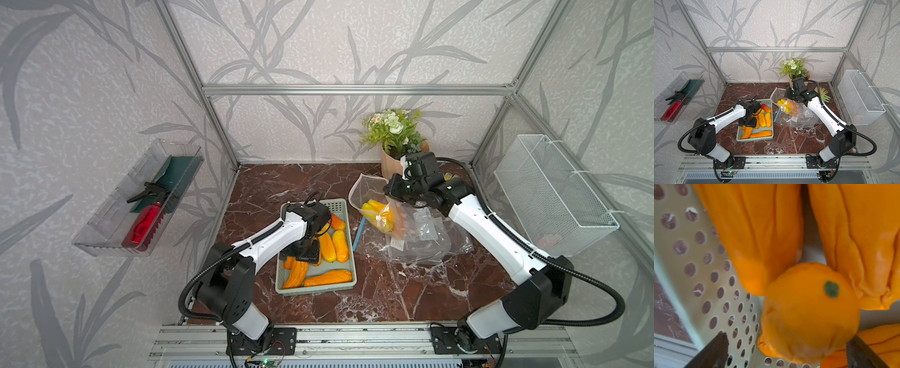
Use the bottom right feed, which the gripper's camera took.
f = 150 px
The orange mango seen at column 808, row 315 is at a depth of 7.0 cm.
Lining up the fingers on the orange mango seen at column 808, row 315 means moving them 1.1 cm right and 3.3 cm up.
